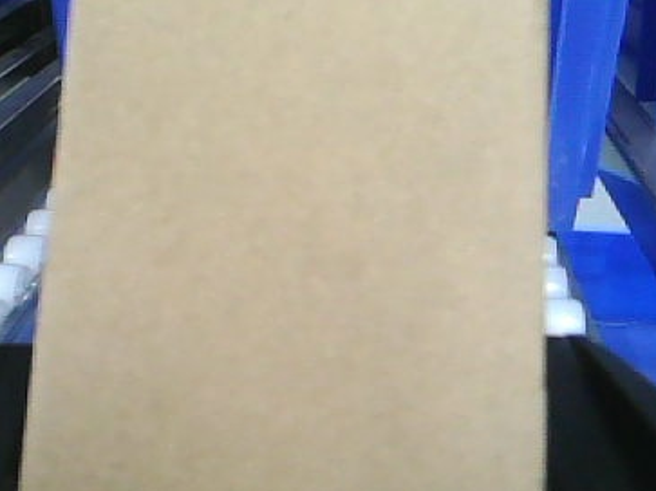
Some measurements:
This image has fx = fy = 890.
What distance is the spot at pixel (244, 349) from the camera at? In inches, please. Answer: 3.4 in
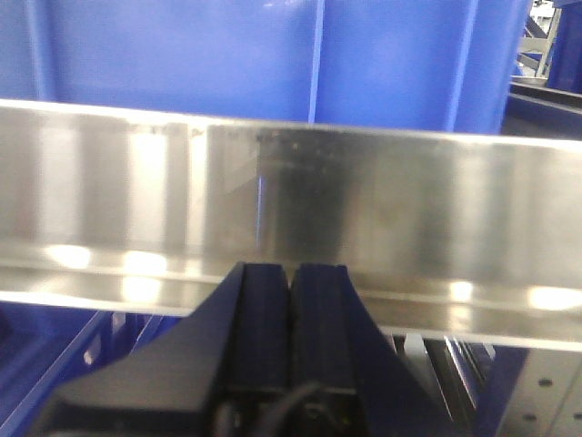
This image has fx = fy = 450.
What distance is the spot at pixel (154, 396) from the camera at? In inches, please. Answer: 2.4 in
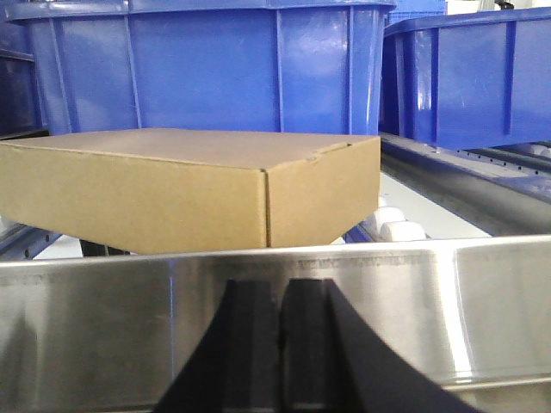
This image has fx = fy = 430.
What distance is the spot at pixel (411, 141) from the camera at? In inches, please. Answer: 19.9 in
